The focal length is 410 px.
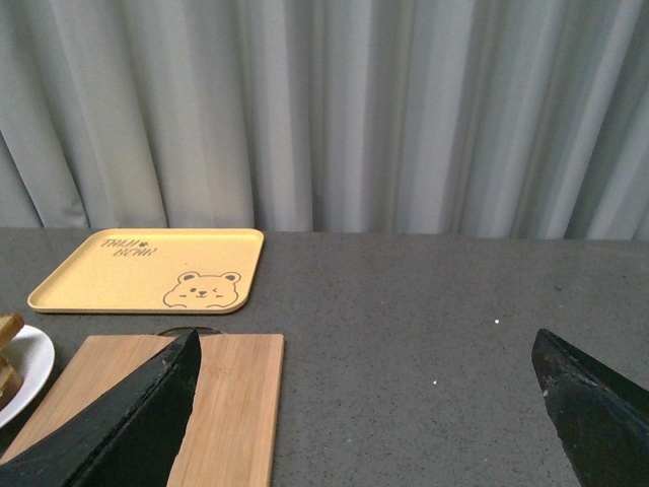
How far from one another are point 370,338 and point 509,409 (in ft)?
0.56

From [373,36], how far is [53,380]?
0.62 metres

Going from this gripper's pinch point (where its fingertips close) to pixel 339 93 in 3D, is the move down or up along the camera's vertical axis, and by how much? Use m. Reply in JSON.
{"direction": "up", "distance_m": 0.277}

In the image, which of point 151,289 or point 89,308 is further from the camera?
point 151,289

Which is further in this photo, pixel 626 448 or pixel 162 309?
pixel 162 309

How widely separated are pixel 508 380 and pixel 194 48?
60.9 cm

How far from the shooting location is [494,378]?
0.45 meters

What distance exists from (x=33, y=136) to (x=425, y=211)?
68.0 centimetres

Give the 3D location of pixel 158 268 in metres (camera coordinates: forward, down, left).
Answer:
(0.644, 0.032, 0.266)

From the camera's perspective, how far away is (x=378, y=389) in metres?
0.44

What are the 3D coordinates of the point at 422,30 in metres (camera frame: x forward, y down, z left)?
(0.611, -0.332, -0.148)

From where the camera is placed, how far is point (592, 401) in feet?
0.26

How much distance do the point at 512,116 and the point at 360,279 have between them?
362mm

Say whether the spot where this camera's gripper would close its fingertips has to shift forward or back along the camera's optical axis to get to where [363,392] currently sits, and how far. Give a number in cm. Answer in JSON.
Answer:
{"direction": "forward", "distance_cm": 33.3}

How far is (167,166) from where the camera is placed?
0.71 metres

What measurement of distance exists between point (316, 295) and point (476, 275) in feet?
0.82

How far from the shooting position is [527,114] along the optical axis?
0.63 meters

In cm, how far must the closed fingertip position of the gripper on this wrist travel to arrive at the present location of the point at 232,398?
34.3

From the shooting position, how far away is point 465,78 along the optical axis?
2.032 feet

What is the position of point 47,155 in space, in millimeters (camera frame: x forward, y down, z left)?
(682, -158, 474)

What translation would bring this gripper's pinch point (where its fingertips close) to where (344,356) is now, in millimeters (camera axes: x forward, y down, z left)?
(377, 105, -15)

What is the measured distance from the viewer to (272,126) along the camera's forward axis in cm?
67.2

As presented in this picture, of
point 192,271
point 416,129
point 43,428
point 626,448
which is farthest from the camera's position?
point 416,129

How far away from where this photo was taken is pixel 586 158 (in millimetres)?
659

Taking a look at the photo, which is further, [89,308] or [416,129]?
[416,129]

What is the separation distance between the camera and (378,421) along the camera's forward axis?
1.316 feet

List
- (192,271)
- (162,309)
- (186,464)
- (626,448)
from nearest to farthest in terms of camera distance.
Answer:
(626,448) < (186,464) < (162,309) < (192,271)
